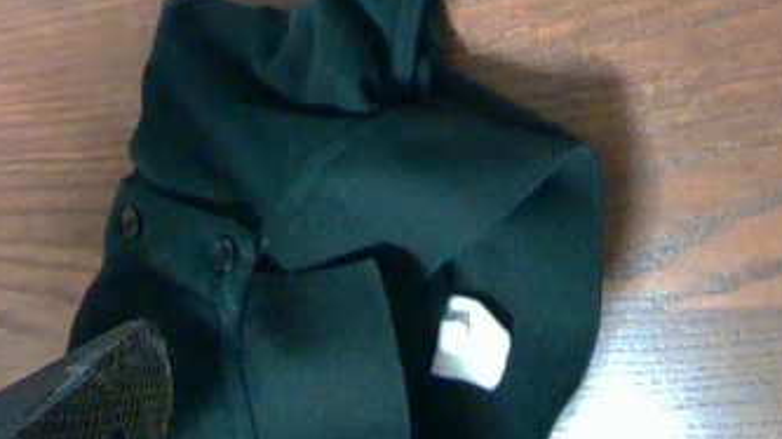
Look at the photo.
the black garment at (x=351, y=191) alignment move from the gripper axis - 58 mm left, 72 mm down
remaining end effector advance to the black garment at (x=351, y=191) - 169 mm
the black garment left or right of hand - left
